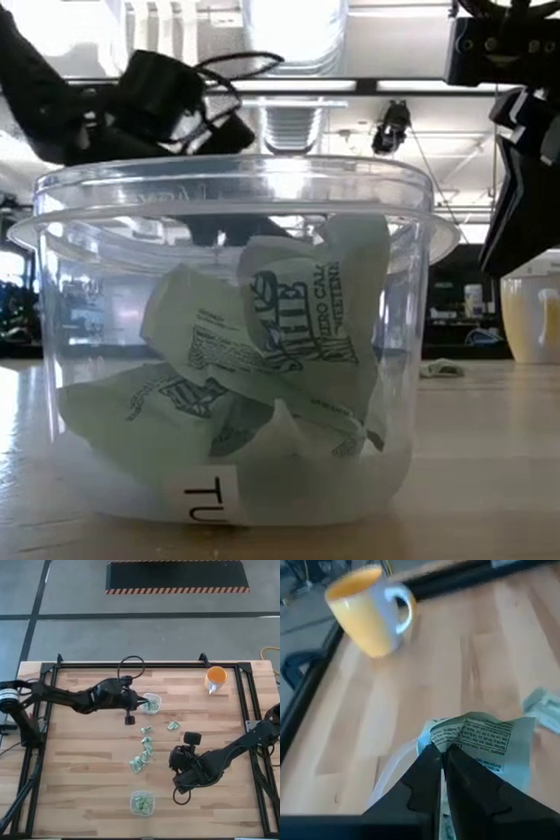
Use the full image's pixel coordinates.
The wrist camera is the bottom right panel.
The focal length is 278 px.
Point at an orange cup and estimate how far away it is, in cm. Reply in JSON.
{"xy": [369, 609], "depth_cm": 34.7}
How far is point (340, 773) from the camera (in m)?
0.28
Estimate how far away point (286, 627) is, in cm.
329.1
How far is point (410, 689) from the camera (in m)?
0.34
